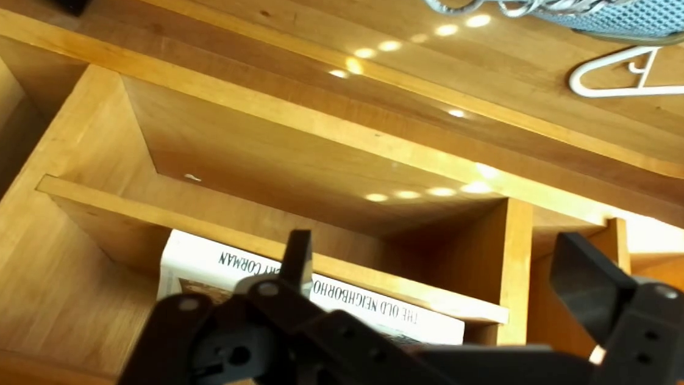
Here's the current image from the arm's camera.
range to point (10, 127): 31.3 cm
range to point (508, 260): 27.7 cm
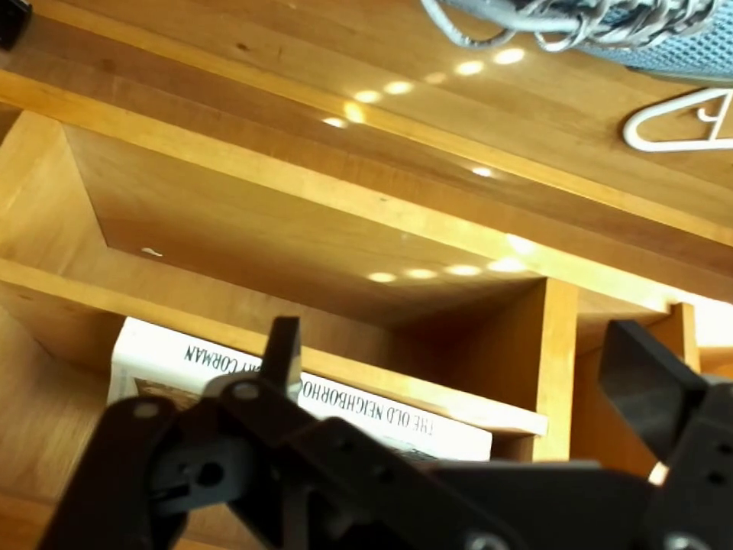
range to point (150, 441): 9.6 cm
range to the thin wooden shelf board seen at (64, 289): 23.2 cm
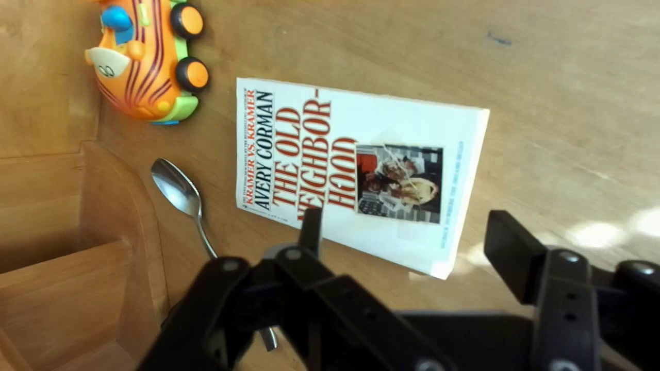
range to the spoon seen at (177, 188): 35.9 cm
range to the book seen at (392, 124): 23.5 cm
